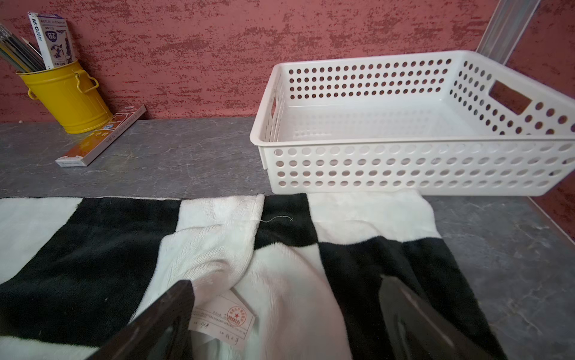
<question>What's the distance from my viewpoint to point (375,192) in centimetres? No need to be exact.</question>
<answer>24</answer>
<question>So how far away from us is point (352,309) in this picture in centimetres? No need to be exact.</question>
<answer>17</answer>
<question>Looking at this photo, is point (291,197) or point (455,23) farther from where the picture was taken?</question>
<answer>point (455,23)</answer>
<question>How far from the camera would you say point (239,347) is in centimetres? No need to be exact.</question>
<answer>15</answer>
<question>Judge whether point (280,196) lies more than 40 centimetres away from the camera.</question>
<answer>no</answer>
